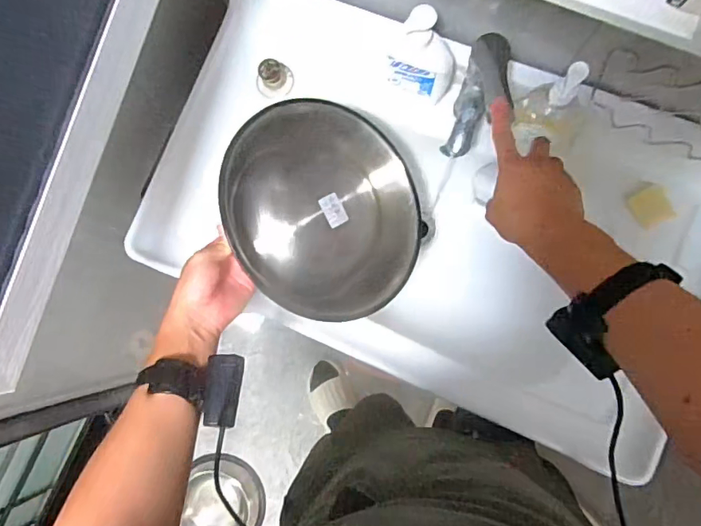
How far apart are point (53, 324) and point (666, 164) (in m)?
0.992

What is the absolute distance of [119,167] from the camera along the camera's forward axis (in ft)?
2.824

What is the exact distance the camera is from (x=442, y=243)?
0.856 m

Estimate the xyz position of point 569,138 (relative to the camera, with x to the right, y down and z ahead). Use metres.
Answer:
(0.322, -0.183, 0.747)

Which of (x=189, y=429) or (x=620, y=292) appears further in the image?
(x=189, y=429)

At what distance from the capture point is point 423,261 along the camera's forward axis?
34.44 inches

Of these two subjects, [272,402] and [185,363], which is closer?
[185,363]

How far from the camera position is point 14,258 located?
0.368 metres

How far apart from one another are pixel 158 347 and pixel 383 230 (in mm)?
331

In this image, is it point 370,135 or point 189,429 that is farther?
point 370,135

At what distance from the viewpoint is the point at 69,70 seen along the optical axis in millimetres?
384

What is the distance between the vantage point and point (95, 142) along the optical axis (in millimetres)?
405

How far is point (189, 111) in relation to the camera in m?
0.762

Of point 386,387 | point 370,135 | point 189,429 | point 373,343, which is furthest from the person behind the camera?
point 386,387

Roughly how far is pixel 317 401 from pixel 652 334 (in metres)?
1.152

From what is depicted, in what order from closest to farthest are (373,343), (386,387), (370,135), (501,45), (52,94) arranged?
(52,94)
(501,45)
(370,135)
(373,343)
(386,387)

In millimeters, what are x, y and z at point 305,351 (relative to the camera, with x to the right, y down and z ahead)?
(-132, 259, 1441)

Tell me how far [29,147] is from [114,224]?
20.97 inches

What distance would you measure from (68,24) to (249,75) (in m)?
0.416

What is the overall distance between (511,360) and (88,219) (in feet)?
2.416

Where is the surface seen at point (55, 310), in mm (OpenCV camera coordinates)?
(-506, 81, 826)

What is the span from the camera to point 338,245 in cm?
63.1

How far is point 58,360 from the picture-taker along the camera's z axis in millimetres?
849
